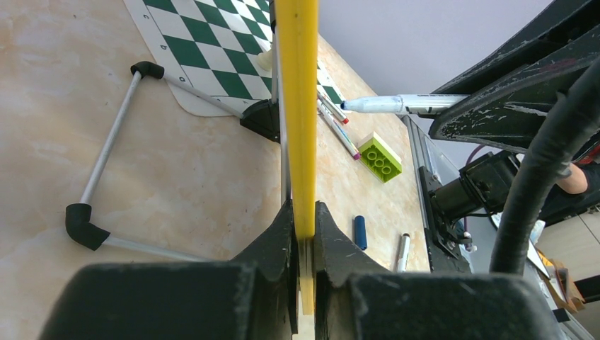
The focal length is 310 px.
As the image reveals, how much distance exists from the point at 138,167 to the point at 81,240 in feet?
0.19

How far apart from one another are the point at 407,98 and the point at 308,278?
103mm

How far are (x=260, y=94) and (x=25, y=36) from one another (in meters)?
0.20

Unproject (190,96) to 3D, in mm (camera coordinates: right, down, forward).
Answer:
(-100, -64, 265)

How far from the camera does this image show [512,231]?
0.09 metres

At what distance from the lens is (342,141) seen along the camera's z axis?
0.43m

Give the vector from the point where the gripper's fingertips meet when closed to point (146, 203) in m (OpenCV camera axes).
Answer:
(-0.098, 0.001, 0.038)

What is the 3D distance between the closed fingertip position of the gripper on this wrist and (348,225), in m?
0.20

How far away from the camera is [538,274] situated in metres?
0.87

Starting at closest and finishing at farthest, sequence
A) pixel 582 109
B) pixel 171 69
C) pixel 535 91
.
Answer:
1. pixel 582 109
2. pixel 535 91
3. pixel 171 69

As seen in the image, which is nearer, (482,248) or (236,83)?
(236,83)

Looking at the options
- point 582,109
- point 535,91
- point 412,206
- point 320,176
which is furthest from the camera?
point 412,206

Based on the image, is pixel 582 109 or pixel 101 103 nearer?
pixel 582 109

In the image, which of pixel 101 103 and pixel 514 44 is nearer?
pixel 514 44

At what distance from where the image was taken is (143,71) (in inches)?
9.34

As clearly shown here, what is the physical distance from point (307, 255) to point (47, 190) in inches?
5.59

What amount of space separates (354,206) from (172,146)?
0.22 meters

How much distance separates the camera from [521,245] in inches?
3.46

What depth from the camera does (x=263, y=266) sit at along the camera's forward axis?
7.5 centimetres

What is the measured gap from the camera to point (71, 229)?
15.0cm

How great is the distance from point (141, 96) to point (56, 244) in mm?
123

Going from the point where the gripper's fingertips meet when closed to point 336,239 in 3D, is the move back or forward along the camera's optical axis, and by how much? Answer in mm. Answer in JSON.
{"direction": "back", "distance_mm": 52}

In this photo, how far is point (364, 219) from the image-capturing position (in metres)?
0.35

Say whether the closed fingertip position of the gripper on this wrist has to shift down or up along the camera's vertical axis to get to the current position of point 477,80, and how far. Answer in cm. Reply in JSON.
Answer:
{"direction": "up", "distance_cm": 6.7}

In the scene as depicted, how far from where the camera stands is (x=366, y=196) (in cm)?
39.8

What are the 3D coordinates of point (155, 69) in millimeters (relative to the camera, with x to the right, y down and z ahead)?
(-121, -81, 246)

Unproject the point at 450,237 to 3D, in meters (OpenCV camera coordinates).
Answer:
(0.239, 0.111, 0.500)
